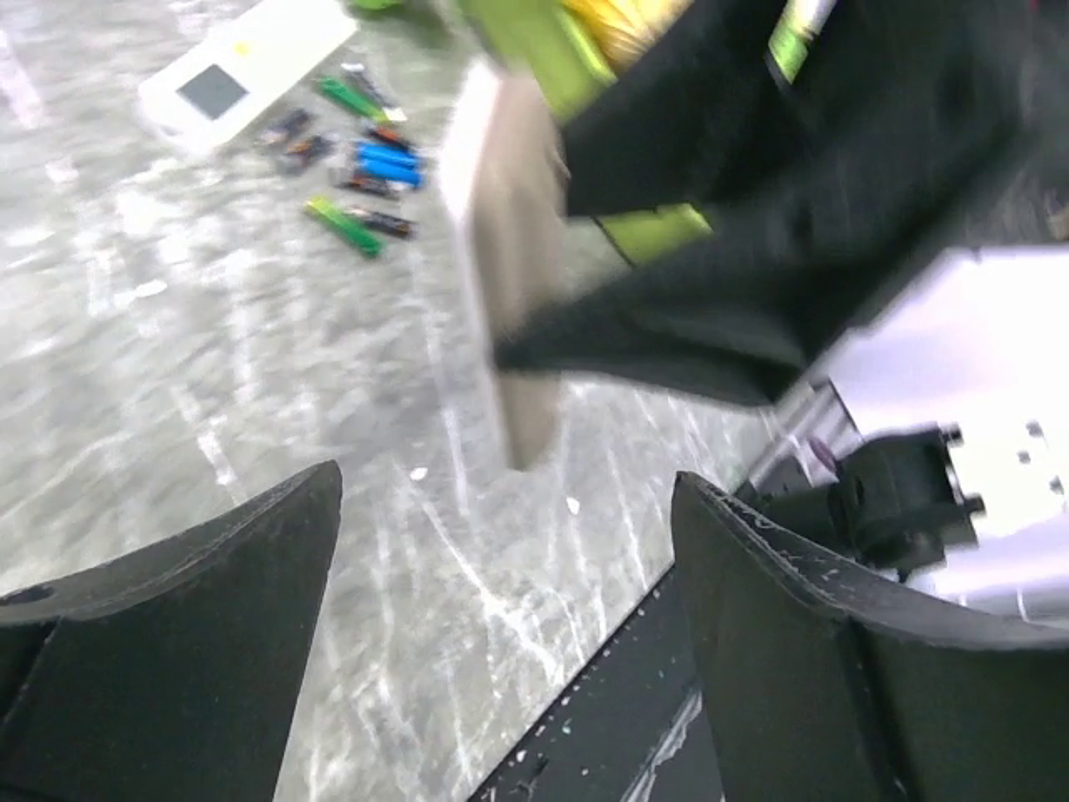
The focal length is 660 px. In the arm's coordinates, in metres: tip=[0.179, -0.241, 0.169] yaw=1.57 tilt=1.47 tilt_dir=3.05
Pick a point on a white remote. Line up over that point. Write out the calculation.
White remote: at (251, 59)
Spot straight below the gripper: (244, 607)
Offset right in the picture ≈ -0.071 m
Offset up in the picture ≈ 0.251 m
Picture right, in the arm's axes = (cos(yaw), sin(yaw)) = (cos(1.57), sin(1.57)) = (0.001, 1.000)
Picture up, in the arm's axes = (-sin(yaw), cos(yaw)) = (-1.000, 0.001)
Move = offset right * picture right + offset up * picture up = -0.071 * (0.001, 1.000) + 0.251 * (-1.000, 0.001) = (-0.251, -0.071) m
New position = tip + move = (0.179, -0.241) + (-0.251, -0.071) = (-0.072, -0.312) m
Distance to move = sqrt((-0.251)^2 + (-0.071)^2) = 0.261 m
Lined up already (within 0.02 m)? 0.261 >= 0.02, so no
